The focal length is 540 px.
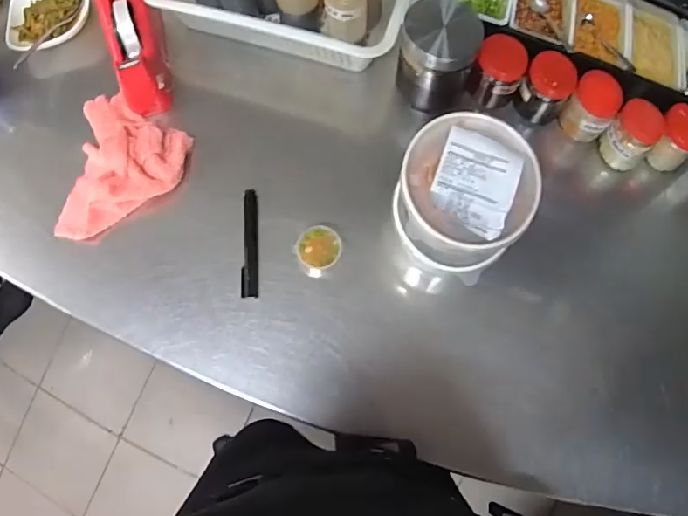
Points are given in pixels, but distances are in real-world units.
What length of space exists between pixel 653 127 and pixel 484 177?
309 millimetres

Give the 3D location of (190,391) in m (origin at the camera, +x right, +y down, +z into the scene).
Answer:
(-0.408, 0.378, 1.412)

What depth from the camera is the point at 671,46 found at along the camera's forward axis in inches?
25.02

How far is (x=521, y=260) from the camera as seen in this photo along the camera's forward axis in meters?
0.69

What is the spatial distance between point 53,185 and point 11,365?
1.11 m

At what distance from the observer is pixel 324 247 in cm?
61.4

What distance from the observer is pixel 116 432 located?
1.38 metres

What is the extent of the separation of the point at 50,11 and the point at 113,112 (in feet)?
0.80

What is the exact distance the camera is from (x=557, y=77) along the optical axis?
0.62 metres

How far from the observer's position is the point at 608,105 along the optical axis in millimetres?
616

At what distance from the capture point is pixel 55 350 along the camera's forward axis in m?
1.47

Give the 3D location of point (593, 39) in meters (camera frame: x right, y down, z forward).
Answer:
(0.366, -0.287, 0.657)

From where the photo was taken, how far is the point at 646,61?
2.026 feet

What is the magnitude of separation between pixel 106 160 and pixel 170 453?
0.99 m

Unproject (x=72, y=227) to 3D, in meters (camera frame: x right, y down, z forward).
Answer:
(-0.348, -0.031, 0.629)

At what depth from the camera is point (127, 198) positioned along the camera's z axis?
24.41 inches

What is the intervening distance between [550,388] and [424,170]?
1.147ft
